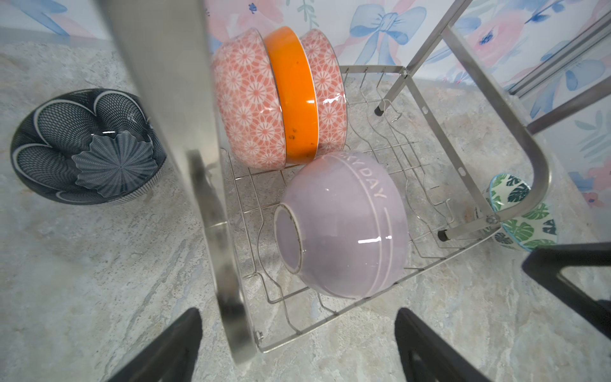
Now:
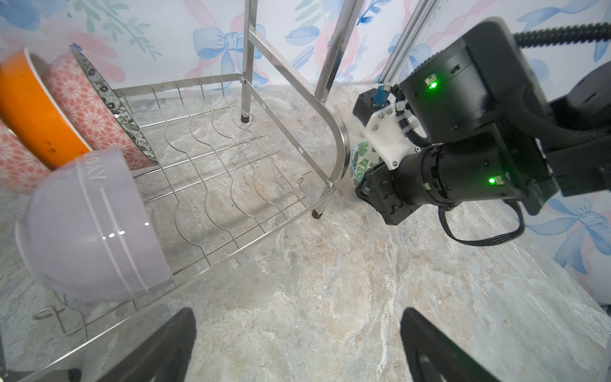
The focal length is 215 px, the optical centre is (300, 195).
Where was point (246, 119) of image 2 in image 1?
[381, 113]
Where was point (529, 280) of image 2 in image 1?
out of view
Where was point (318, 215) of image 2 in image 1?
[445, 237]
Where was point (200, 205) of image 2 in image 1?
hidden
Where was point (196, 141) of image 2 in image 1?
hidden
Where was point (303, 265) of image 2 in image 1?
[427, 286]
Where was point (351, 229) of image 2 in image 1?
[474, 262]
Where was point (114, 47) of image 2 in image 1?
[283, 12]
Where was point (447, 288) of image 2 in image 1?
[566, 357]
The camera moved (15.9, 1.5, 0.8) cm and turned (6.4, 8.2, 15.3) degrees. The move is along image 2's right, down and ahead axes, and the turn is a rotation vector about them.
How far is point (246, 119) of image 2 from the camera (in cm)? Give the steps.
Match in image 1: (381, 113)
Lens distortion: small
With the camera's turn undone = (381, 113) rotated by (-6.4, -8.2, -15.3) degrees = (326, 129)
Disparity in x = 326 − 246 = 80 px
Pixels from centre = 326 − 300 = 26 px
Depth = (focal length × move right − pixels from centre × move ahead) ÷ disparity = (215 × 15.9 − 26 × 0.8) ÷ 80 = (3418.5 − 20.8) ÷ 80 = 3397.7 ÷ 80 = 42.5 cm
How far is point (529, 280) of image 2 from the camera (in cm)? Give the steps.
Match in image 1: out of view, so can't triangulate
Depth by eye ≈ 39.7 cm
